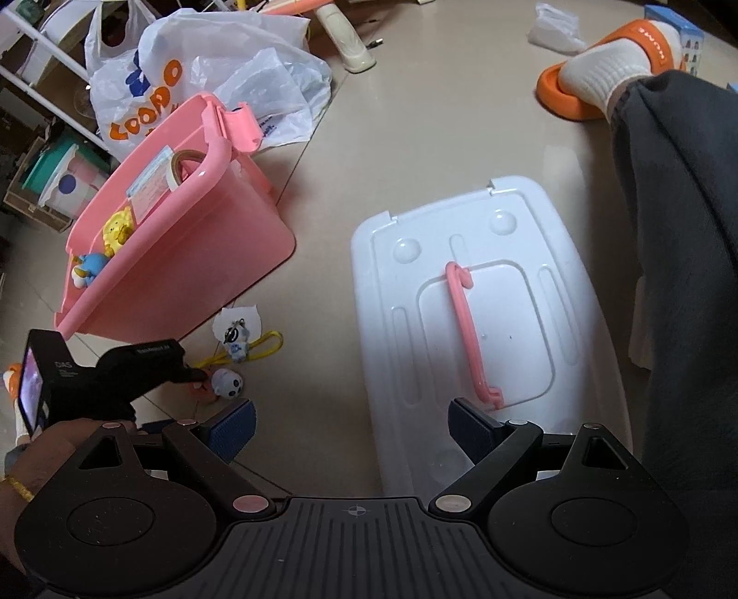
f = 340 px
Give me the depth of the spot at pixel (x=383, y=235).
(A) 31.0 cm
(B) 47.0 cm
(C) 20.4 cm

(A) 31.0 cm

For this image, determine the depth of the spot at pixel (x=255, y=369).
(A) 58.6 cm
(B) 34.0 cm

(B) 34.0 cm

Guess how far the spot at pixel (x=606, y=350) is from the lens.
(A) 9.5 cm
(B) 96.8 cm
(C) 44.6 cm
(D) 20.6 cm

(D) 20.6 cm

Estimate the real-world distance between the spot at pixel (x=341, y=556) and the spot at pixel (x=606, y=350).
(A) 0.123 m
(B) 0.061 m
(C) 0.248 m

(C) 0.248 m

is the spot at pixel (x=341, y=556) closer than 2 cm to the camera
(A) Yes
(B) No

(B) No

